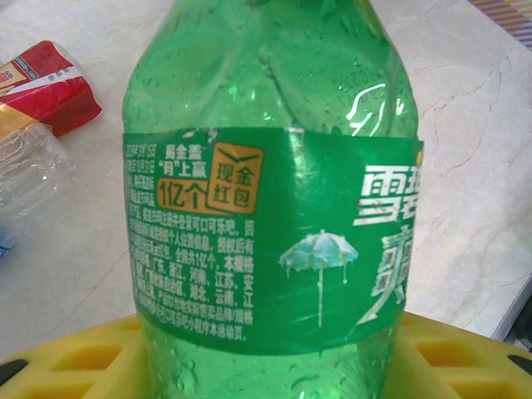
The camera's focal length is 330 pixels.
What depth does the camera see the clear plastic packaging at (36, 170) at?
Approximately 21.5 cm
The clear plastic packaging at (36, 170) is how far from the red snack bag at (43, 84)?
Approximately 7.0 cm
